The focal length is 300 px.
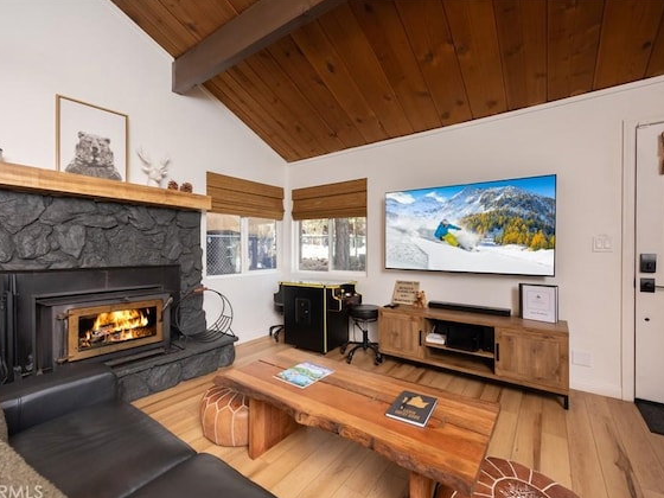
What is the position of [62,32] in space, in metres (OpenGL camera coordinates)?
(-2.06, 1.65, -2.24)

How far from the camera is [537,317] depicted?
2.44 metres

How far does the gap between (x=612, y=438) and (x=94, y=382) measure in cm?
296

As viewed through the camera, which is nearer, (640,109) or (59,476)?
(59,476)

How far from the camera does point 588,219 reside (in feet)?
7.83

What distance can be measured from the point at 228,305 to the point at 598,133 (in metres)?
3.75

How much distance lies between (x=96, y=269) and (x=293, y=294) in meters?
1.84

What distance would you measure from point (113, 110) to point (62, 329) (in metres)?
1.79

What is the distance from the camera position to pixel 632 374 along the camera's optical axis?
7.33 ft

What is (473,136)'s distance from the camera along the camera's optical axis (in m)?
2.85

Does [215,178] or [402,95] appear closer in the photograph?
[402,95]

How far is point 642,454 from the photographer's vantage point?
5.50ft

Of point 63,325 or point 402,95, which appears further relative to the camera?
point 402,95

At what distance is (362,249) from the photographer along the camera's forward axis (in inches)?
144

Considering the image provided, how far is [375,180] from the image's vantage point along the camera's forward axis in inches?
135

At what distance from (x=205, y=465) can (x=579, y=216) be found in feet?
9.81

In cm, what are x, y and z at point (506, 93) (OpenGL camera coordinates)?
(147, 131, -251)

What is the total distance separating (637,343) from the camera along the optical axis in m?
2.23

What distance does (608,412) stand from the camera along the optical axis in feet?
6.88

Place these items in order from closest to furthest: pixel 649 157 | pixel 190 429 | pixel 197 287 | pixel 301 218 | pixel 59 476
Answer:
pixel 59 476, pixel 190 429, pixel 649 157, pixel 197 287, pixel 301 218

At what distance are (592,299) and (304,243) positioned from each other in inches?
121

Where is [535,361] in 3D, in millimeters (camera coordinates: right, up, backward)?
(1515, -836, -2229)

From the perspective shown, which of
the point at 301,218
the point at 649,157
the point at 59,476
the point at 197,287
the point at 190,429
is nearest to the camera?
the point at 59,476
